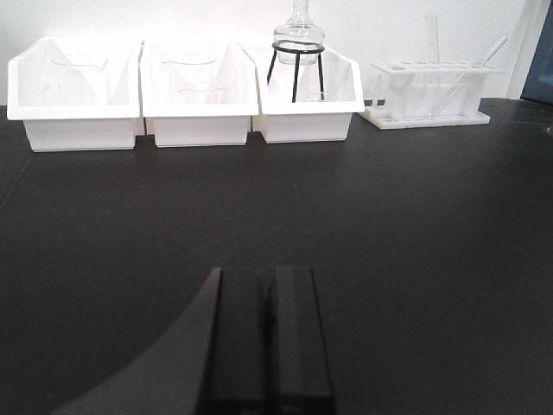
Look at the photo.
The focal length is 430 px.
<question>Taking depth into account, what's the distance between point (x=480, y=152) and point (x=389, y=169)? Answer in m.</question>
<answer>Just about 0.174 m.</answer>
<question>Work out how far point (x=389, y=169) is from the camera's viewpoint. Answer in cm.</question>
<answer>It's 58.2 cm away.</answer>
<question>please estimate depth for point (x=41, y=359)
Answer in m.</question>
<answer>0.287 m.</answer>
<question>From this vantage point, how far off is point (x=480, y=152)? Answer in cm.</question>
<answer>Its depth is about 65.0 cm.</answer>
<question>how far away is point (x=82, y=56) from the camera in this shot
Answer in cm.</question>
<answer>Point (x=82, y=56) sits about 69.4 cm away.</answer>
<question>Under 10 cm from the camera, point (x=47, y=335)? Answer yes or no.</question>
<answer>No.</answer>
